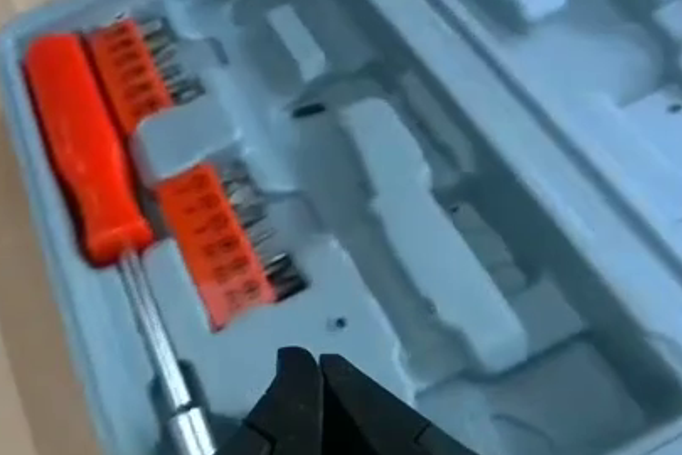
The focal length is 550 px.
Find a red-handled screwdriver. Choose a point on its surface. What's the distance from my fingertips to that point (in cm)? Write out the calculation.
Where the fingertips would meet: pixel (324, 381), depth ≈ 10.9 cm
Red-handled screwdriver: pixel (86, 144), depth ≈ 16.1 cm
Forward = object depth - fingertip depth = 16.1 - 10.9 = 5.2 cm
Right of the fingertips ≈ -6.5 cm
Down from the fingertips ≈ -6.1 cm
Distance = √(forward² + right² + down²) = √(5.2² + (-6.5)² + (-6.1)²) = 10.3 cm
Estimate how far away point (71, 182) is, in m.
0.157
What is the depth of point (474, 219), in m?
0.149
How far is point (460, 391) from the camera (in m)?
0.133
